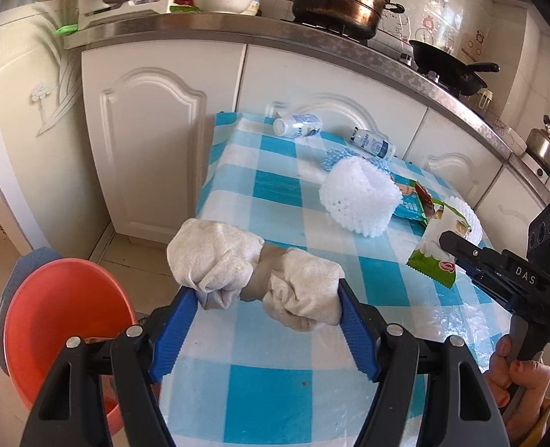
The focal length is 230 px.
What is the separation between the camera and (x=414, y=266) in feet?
0.63

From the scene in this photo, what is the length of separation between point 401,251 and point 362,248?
62 millimetres

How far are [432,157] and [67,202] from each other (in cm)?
104.8

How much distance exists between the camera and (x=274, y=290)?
10.6 centimetres

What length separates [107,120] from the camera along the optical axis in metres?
0.41

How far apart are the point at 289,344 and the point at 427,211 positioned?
0.30 m

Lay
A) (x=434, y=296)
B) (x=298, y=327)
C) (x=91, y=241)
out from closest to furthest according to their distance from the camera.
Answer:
(x=298, y=327), (x=434, y=296), (x=91, y=241)

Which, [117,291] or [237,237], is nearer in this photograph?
[237,237]

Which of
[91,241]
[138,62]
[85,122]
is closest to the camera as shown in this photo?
[138,62]

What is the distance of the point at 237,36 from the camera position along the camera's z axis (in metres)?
0.31

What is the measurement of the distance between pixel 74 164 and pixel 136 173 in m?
0.24

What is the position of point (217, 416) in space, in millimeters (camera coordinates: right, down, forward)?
(-33, 116, 100)

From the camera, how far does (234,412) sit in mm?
105

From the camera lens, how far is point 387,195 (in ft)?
0.69

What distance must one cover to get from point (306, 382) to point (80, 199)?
79.8 cm

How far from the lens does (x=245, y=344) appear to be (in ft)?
0.46

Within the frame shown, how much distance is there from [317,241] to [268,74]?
345mm

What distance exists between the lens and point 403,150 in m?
0.48

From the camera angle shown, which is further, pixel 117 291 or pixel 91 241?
pixel 91 241

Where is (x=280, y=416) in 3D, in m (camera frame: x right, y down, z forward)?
(0.005, 0.122, 0.108)

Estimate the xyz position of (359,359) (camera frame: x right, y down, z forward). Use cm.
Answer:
(3.4, 5.3, 7.5)

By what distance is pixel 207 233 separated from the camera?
109 millimetres

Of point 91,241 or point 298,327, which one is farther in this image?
point 91,241
